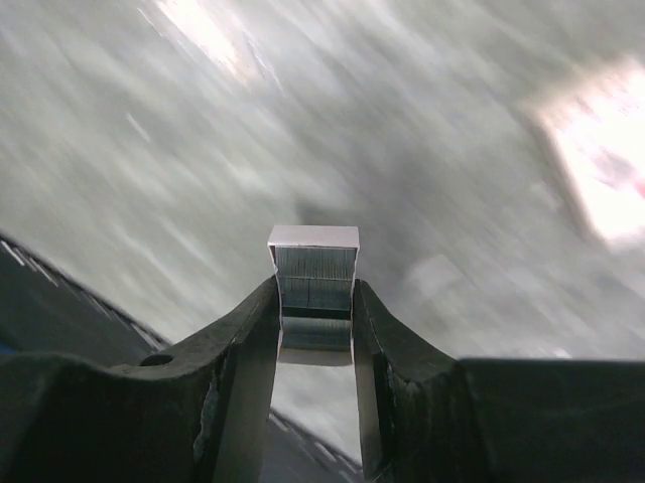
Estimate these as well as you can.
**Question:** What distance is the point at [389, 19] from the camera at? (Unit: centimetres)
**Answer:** around 12 centimetres

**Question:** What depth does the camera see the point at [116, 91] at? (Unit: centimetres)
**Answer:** around 13 centimetres

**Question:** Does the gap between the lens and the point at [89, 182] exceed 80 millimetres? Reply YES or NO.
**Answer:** YES

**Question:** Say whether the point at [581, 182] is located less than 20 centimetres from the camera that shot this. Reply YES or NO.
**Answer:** YES

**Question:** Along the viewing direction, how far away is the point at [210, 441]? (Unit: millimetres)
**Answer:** around 64 millimetres

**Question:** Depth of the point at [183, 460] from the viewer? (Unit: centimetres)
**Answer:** around 6 centimetres

